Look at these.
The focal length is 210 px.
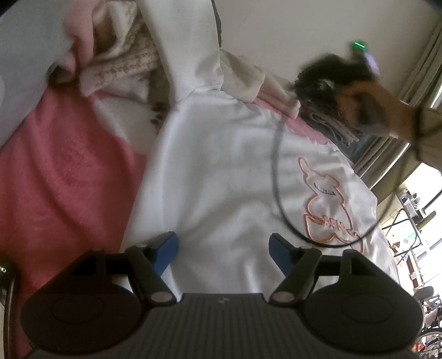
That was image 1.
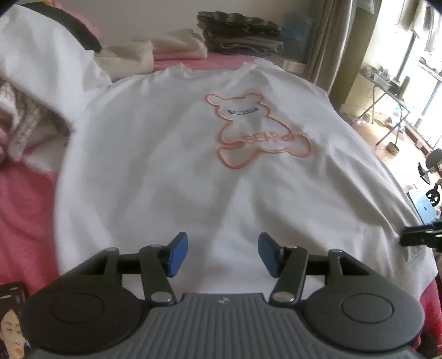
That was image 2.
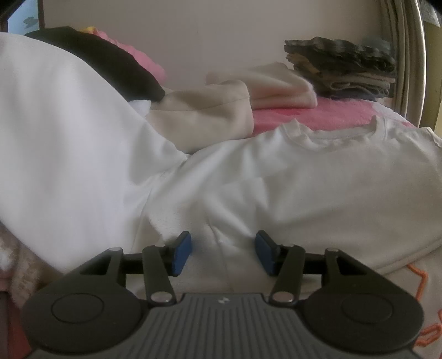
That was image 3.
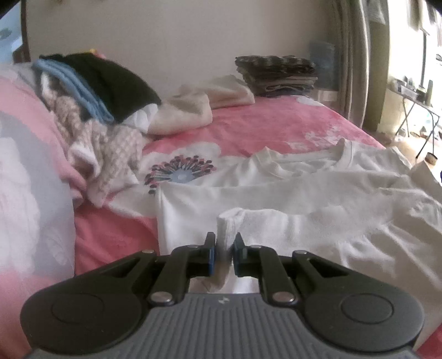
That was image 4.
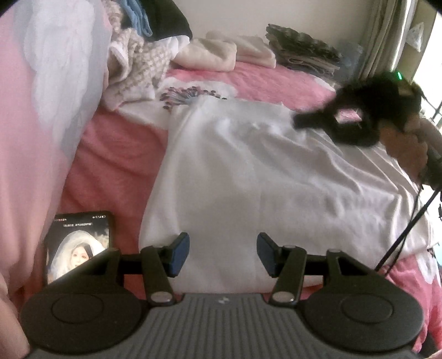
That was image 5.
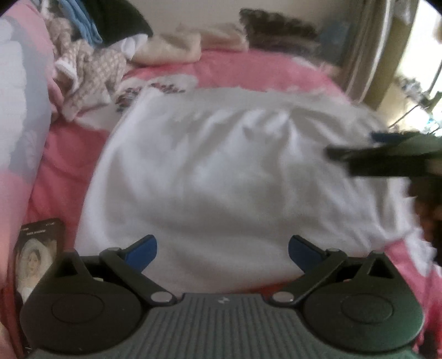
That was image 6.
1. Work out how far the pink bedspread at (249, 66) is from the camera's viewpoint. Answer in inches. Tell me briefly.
17.6 inches, roughly.
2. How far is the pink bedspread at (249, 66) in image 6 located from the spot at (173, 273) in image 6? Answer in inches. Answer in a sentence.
The distance is about 19.4 inches.
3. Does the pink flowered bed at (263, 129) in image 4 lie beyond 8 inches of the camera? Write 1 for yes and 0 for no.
1
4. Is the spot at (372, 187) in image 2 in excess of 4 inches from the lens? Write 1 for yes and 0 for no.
1
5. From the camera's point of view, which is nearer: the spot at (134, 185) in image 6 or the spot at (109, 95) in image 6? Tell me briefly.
Going with the spot at (134, 185) in image 6.
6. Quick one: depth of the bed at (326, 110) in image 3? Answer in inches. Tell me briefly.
14.2 inches.
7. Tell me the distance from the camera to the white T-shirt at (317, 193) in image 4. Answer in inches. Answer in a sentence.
The camera is 10.3 inches from the white T-shirt at (317, 193) in image 4.
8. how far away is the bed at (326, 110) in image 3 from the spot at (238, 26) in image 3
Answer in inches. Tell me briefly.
Roughly 45.6 inches in a straight line.
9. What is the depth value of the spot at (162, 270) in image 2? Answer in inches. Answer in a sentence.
It's about 3.0 inches away.
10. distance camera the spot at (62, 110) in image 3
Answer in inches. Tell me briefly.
Depth: 5.0 inches.
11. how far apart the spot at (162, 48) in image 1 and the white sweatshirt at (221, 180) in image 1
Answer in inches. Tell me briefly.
Looks like 6.7 inches.
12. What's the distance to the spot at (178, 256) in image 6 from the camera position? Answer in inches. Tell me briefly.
6.2 inches.
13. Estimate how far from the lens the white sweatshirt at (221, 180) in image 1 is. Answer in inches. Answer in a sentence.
The depth is 8.4 inches.
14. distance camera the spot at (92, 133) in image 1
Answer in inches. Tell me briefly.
6.4 inches, roughly.
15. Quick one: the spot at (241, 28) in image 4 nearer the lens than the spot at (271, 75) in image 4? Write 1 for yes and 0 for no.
0
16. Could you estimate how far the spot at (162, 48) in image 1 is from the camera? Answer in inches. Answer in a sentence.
Its depth is about 7.6 inches.
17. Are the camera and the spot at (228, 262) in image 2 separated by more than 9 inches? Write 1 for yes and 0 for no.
0
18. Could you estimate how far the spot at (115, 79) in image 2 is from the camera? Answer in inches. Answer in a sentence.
Its depth is about 14.0 inches.
